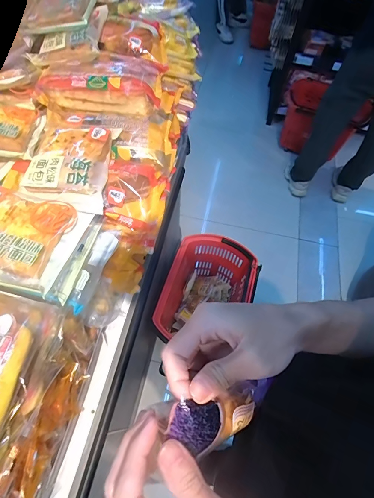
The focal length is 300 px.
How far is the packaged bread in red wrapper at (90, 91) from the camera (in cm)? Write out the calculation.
Opposite edges: (35, 91), (160, 99)
Physical size ≈ 19.3 cm
Size in pixels = √((160 − 35)² + (99 − 91)²) = 125 px
Distance = focal length × physical size / size in pixels = 300 × 19.3 / 125 = 46.3 cm
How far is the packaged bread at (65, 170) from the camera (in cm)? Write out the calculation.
Opposite edges: (20, 180), (107, 180)
Physical size ≈ 11.2 cm
Size in pixels = 107 − 20 = 87 px
Distance = focal length × physical size / size in pixels = 300 × 11.2 / 87 = 38.6 cm
